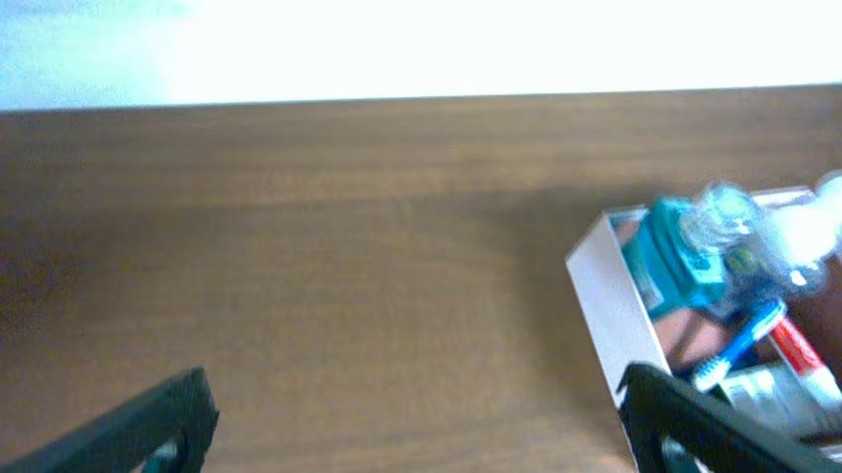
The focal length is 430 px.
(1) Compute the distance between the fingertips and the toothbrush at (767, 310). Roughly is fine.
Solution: Roughly 0.41 m
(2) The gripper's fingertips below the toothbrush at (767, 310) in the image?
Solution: Yes
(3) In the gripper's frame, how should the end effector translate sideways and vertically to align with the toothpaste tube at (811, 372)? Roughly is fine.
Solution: 0.31 m to the right, 0.18 m down
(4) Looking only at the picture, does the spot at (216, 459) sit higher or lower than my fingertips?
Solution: Lower
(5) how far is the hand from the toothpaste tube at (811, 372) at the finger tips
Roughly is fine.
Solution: Roughly 0.41 m
